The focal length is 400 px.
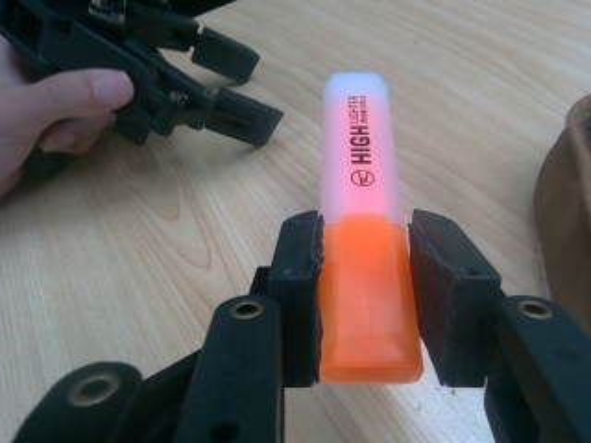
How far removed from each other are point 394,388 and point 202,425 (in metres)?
0.112

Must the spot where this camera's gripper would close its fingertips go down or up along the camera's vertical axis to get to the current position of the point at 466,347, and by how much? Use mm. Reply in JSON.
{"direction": "down", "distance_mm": 18}

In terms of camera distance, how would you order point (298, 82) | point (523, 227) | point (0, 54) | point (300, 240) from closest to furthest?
point (300, 240) → point (523, 227) → point (0, 54) → point (298, 82)

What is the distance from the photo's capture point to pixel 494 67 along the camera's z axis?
253 millimetres

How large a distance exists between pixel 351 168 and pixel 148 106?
0.119 meters

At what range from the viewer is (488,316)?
2.81 inches

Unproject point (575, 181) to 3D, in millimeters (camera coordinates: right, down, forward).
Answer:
(105, -15, 141)

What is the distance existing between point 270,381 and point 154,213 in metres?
0.186

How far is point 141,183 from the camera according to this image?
24.2 centimetres

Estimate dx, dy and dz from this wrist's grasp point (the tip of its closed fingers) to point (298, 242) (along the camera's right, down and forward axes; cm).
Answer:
(-1.8, -0.2, -2.2)

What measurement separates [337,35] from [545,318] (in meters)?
0.299

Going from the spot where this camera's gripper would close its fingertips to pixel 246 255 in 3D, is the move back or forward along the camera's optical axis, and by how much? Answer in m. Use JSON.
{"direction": "forward", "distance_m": 0.083}

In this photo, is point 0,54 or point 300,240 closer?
point 300,240

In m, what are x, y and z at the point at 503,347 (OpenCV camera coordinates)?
(0.035, 0.021, 0.064)

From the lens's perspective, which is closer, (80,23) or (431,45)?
(80,23)

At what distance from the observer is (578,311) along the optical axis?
0.128 m

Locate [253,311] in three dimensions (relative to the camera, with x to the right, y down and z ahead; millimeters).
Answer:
(-7, 16, 73)

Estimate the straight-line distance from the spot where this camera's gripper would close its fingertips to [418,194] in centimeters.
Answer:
9.9

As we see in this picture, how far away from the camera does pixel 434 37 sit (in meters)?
0.289

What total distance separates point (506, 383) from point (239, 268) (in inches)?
5.47

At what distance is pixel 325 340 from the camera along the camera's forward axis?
8.3cm

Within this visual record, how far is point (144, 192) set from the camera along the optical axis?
23.6 cm

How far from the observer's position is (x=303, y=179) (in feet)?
0.720

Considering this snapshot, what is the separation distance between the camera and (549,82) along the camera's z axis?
9.24 inches

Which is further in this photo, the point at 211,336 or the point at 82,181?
the point at 82,181

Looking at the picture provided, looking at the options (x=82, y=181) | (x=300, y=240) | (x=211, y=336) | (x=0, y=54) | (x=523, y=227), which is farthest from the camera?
(x=82, y=181)

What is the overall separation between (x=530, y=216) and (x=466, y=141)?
0.193 feet
